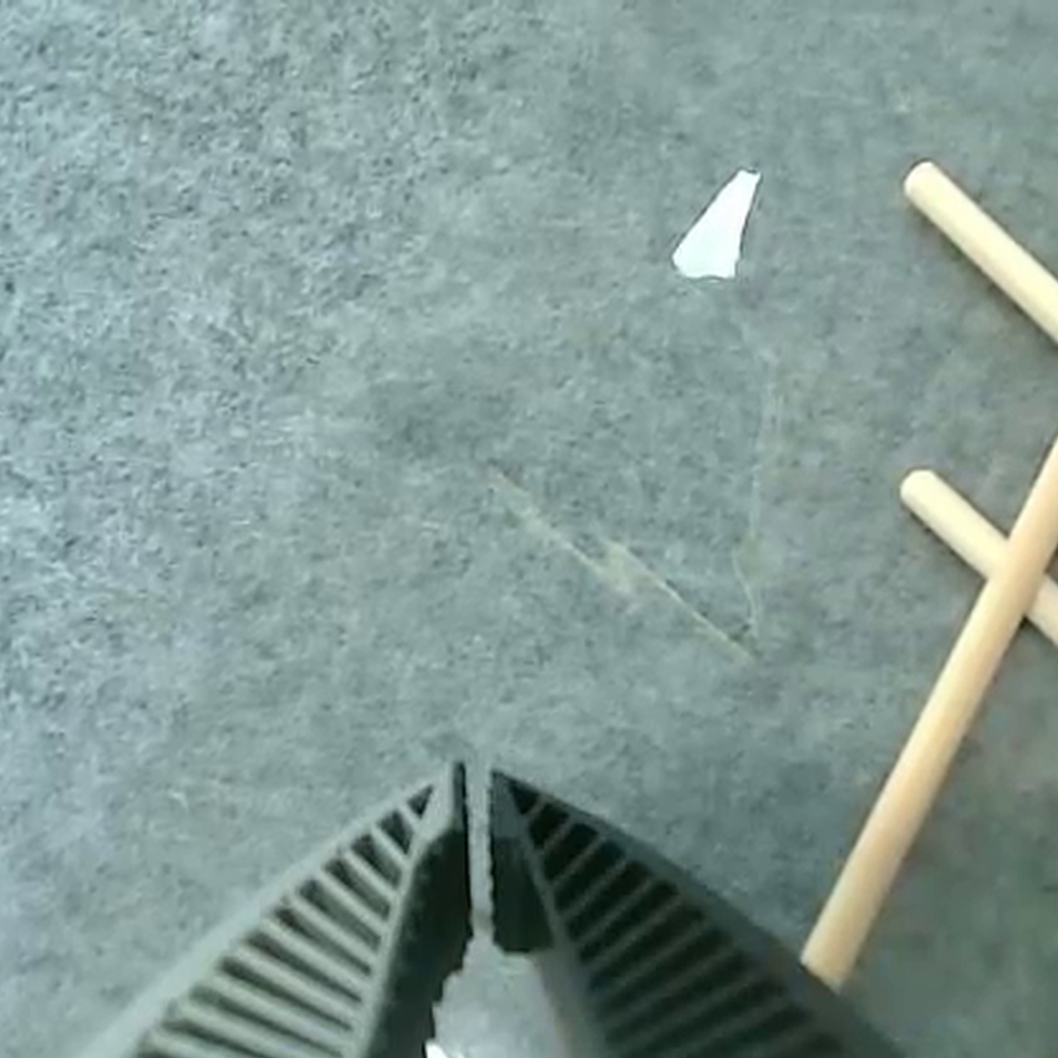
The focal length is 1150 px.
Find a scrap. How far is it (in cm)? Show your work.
Location: (718, 227)
Edges: (700, 279), (724, 188)
Size in pixels = √((724 - 700)² + (279 - 188)²) = 94 px
Real size ≈ 1.2 cm
Distance = focal length × real size / size in pixels = 1150 × 1.2 / 94 = 14.7 cm
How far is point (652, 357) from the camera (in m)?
0.147
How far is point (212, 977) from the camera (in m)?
0.094
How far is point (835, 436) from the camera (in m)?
0.143
